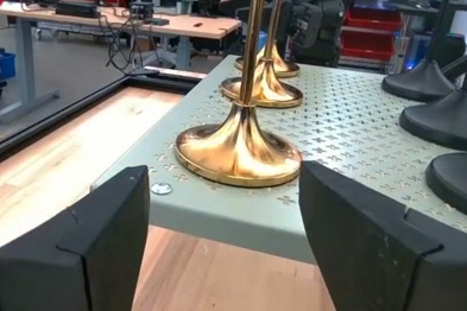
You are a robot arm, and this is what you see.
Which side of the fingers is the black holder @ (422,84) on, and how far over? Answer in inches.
right: 7.7
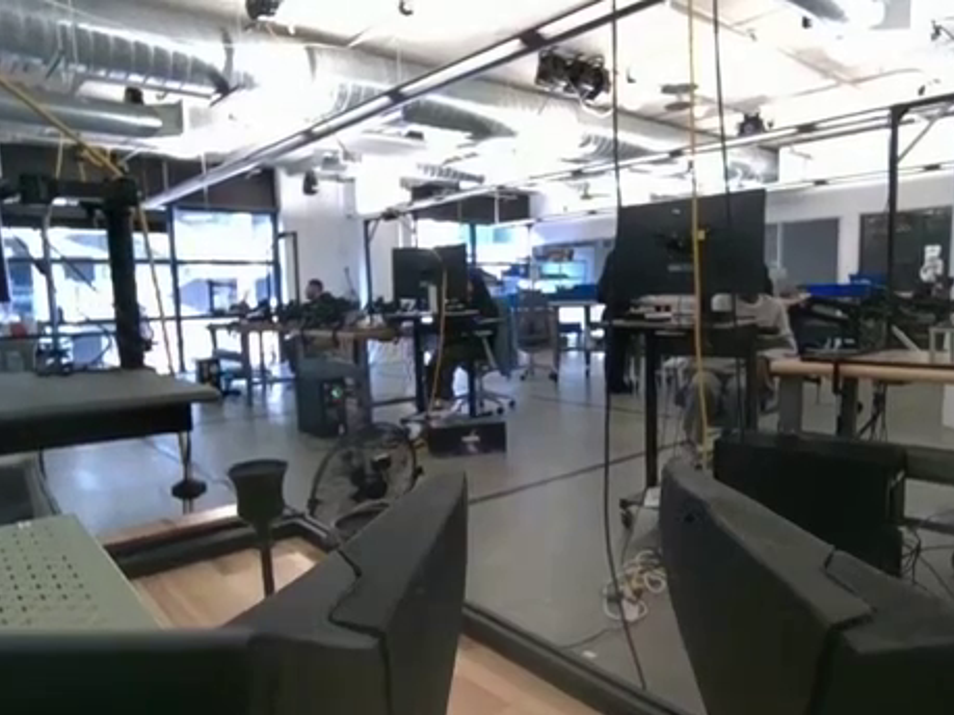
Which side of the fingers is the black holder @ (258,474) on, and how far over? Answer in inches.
left: 5.5
